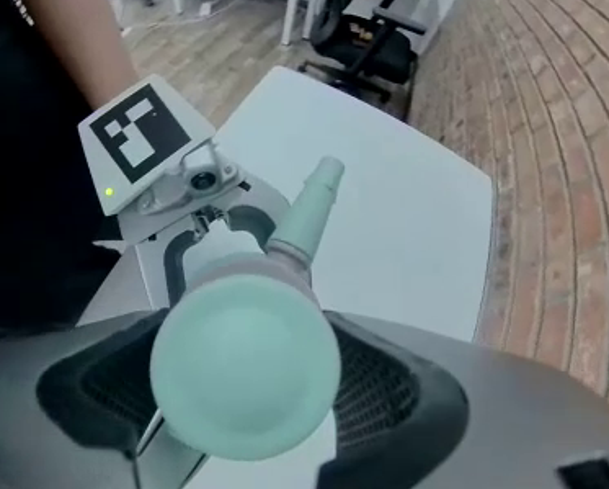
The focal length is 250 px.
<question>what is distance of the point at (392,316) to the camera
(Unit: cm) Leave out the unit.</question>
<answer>41</answer>
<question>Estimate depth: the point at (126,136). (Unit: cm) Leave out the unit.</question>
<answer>12</answer>
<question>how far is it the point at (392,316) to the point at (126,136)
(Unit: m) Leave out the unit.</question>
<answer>0.43</answer>
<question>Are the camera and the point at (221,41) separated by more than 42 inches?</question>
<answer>Yes.</answer>
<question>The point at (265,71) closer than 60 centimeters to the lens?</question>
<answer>No.</answer>
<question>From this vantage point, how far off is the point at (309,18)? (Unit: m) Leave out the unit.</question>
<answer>1.49</answer>
